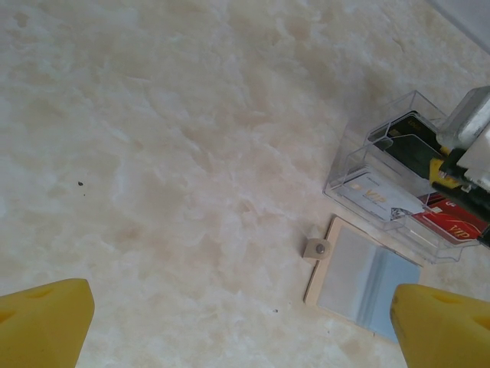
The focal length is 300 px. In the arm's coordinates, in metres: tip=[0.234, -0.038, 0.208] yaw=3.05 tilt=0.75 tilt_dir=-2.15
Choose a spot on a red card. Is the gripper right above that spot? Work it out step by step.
Red card: at (452, 222)
Spot straight below the gripper: (154, 262)
Offset right in the image ≈ 0.333 m
Offset up in the image ≈ 0.044 m
Image right, in the arm's axes = (cos(yaw), sin(yaw)) = (cos(3.05), sin(3.05)) = (-0.996, 0.091)
Image up, in the arm's axes = (-sin(yaw), cos(yaw)) = (-0.091, -0.996)
Move = offset right * image right + offset up * image up = 0.333 * (-0.996, 0.091) + 0.044 * (-0.091, -0.996) = (-0.336, -0.014) m
Target = tip + move = (0.234, -0.038) + (-0.336, -0.014) = (-0.102, -0.052) m
Distance to move = sqrt((-0.336)^2 + (-0.014)^2) = 0.336 m
Lined up (within 0.02 m)? 0.336 >= 0.02, so no
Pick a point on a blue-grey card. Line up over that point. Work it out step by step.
Blue-grey card: at (367, 280)
Spot straight below the gripper: (154, 262)
Offset right in the image ≈ 0.239 m
Offset up in the image ≈ -0.022 m
Image right, in the arm's axes = (cos(yaw), sin(yaw)) = (cos(3.05), sin(3.05)) = (-0.996, 0.091)
Image up, in the arm's axes = (-sin(yaw), cos(yaw)) = (-0.091, -0.996)
Move = offset right * image right + offset up * image up = 0.239 * (-0.996, 0.091) + (-0.022) * (-0.091, -0.996) = (-0.236, 0.044) m
Target = tip + move = (0.234, -0.038) + (-0.236, 0.044) = (-0.002, 0.006) m
Distance to move = sqrt((-0.236)^2 + 0.044^2) = 0.240 m
Lined up already (within 0.02 m)? 0.240 >= 0.02, so no
